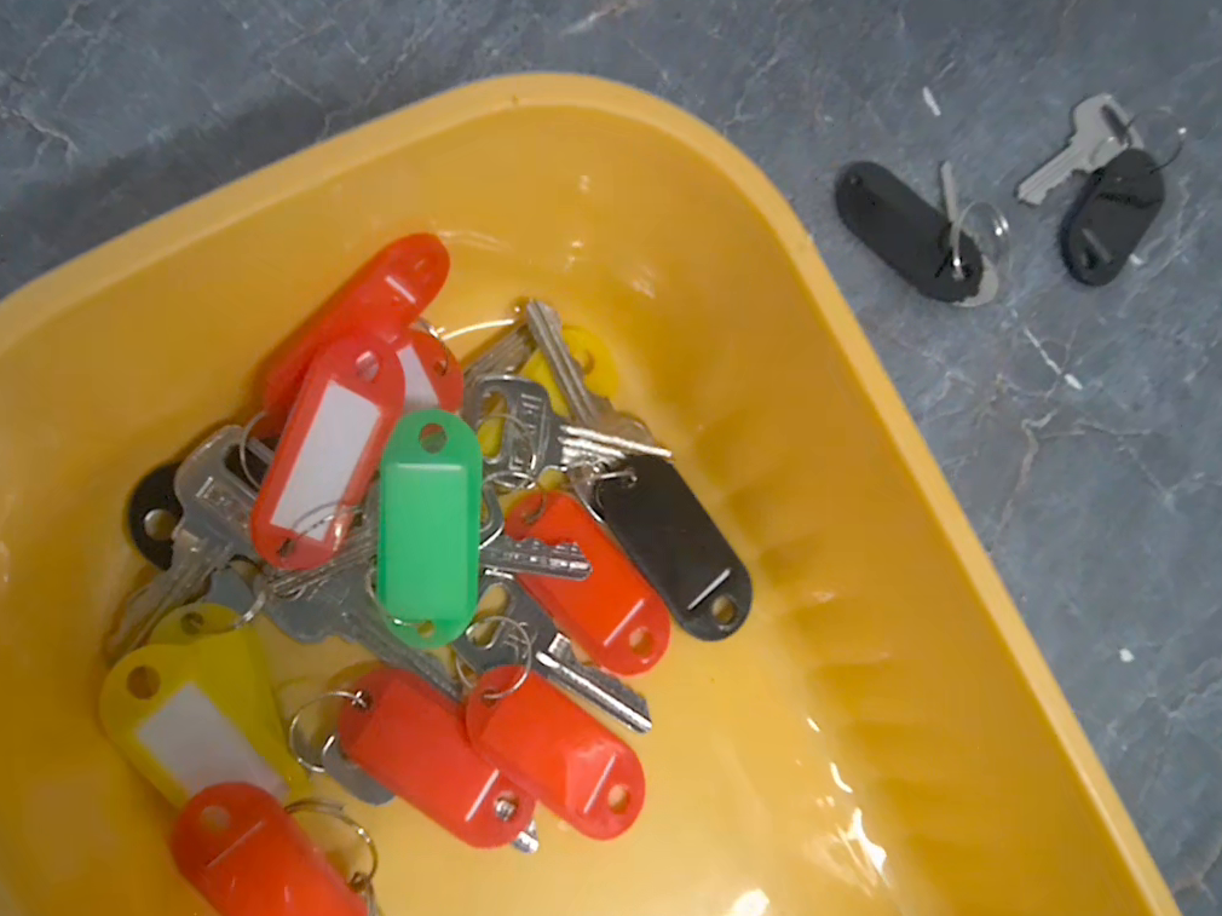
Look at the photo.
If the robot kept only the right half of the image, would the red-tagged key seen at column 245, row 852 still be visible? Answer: no
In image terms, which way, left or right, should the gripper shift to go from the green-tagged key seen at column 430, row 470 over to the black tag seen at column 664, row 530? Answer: right
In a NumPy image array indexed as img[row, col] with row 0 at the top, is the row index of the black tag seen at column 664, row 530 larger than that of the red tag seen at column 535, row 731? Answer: no
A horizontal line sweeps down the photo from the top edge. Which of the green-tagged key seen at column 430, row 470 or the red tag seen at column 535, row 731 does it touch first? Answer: the green-tagged key
